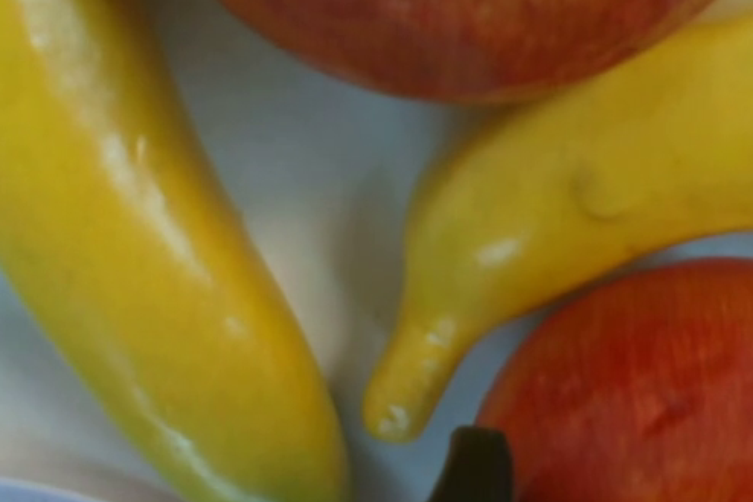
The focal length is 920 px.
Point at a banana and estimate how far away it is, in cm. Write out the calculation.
Pixel: (101, 209)
Endpoints: (21, 294), (230, 201)
Span in the image = √((230 − 21)² + (294 − 201)²) = 229 px
Real span ≈ 3.5 cm
Depth = focal length × real span / span in the image = 920 × 3.5 / 229 = 14.1 cm
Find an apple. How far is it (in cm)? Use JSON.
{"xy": [714, 421], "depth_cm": 10.5}
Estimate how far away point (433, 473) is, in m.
0.19
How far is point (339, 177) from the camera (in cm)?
16.6
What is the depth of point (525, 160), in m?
0.13
